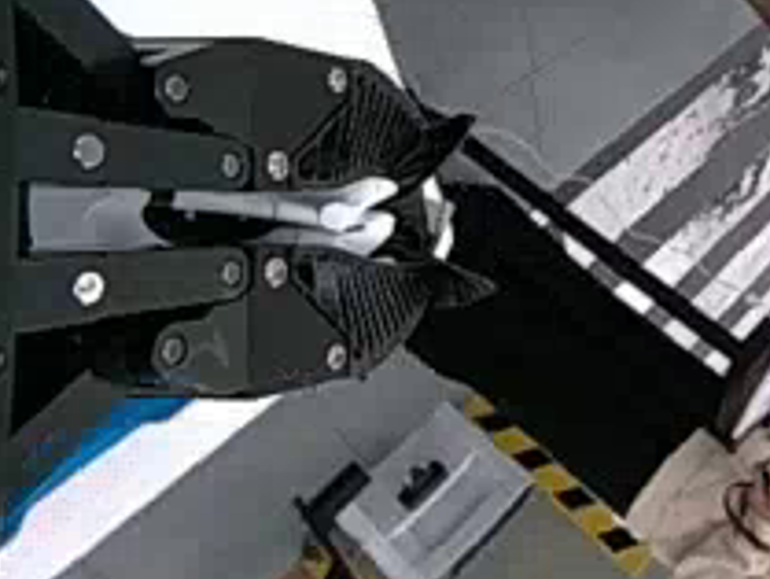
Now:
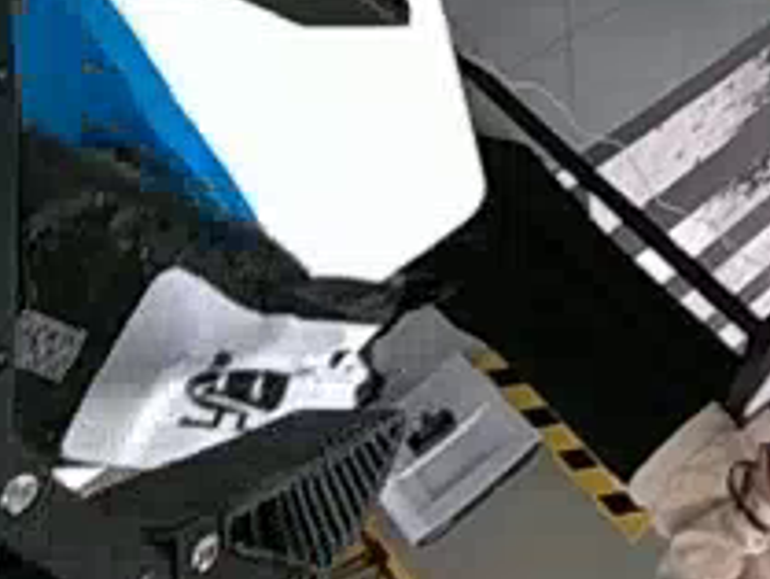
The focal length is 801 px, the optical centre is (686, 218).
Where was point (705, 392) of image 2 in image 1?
[693, 420]
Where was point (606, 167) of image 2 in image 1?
[576, 204]
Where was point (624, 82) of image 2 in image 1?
[589, 118]
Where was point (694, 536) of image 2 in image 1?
[696, 562]
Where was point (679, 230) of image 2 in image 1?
[655, 260]
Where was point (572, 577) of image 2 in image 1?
out of view
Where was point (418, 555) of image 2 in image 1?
out of view
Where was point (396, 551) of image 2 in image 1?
out of view
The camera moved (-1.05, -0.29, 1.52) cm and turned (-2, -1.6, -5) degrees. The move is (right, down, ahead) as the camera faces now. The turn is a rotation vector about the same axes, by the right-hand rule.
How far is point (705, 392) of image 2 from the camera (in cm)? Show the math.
Same point in image 1: (693, 420)
Lens distortion: small
Without the rotation = (693, 420) rotated by (2, 1.6, 5) degrees = (699, 391)
Shift in x = 699 − 705 = -6 px, too small to triangulate
Estimated depth ≈ 157.9 cm
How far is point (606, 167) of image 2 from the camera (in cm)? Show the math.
Same point in image 1: (576, 204)
Lens distortion: small
Without the rotation = (576, 204) rotated by (2, 1.6, 5) degrees = (601, 168)
Shift in x = 601 − 606 = -5 px, too small to triangulate
Estimated depth ≈ 251.1 cm
